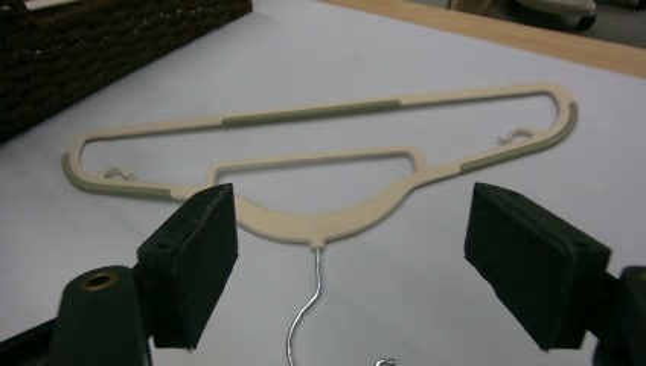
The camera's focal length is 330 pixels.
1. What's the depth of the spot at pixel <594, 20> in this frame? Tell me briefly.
Depth: 144.5 cm.
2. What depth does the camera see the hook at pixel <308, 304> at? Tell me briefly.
17.7 cm from the camera.
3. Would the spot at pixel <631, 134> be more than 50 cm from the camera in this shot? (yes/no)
No
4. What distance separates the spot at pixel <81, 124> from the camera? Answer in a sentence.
I'd say 30.1 cm.
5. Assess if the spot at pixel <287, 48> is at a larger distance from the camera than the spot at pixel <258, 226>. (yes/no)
Yes
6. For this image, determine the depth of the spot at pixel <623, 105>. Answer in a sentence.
The camera is 25.4 cm from the spot at pixel <623, 105>.
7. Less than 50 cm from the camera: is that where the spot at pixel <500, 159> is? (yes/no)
Yes
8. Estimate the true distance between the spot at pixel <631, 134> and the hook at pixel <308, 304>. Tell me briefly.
Around 25.5 cm.
